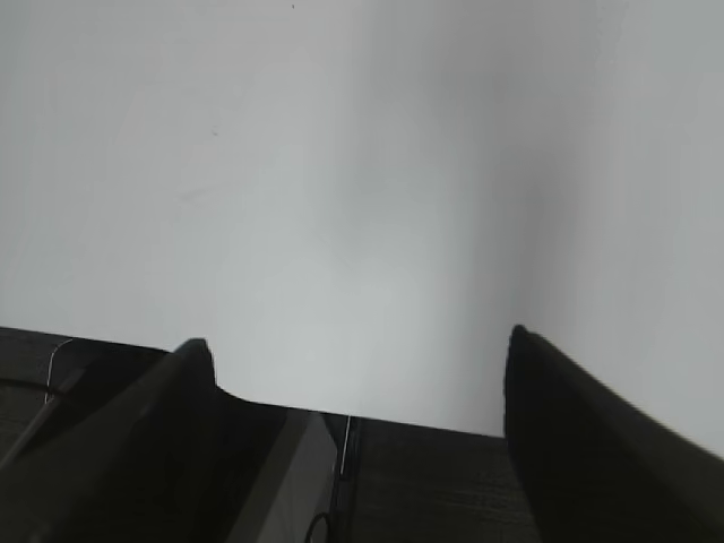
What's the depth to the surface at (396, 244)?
336 millimetres
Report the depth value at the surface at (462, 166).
332 millimetres
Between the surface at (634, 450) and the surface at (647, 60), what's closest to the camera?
the surface at (634, 450)
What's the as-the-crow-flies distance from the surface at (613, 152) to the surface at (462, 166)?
88 millimetres
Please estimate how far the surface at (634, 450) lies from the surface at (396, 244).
263 millimetres
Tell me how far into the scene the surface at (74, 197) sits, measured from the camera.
343 millimetres
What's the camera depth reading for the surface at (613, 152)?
328 millimetres
